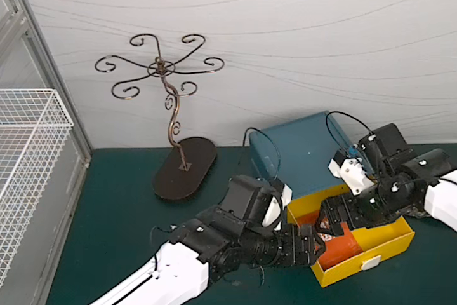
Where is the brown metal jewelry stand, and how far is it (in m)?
(187, 162), 1.170 m
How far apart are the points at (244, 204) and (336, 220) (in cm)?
20.4
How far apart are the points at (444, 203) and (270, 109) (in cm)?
65.6
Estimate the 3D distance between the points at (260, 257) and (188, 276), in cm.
16.4
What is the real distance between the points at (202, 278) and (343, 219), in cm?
29.4
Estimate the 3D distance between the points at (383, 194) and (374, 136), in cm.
9.3
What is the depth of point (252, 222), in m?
0.649
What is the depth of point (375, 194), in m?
0.743
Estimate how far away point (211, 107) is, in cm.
117.6
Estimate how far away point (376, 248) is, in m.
0.792
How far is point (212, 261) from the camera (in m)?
0.573
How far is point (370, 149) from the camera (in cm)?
72.3
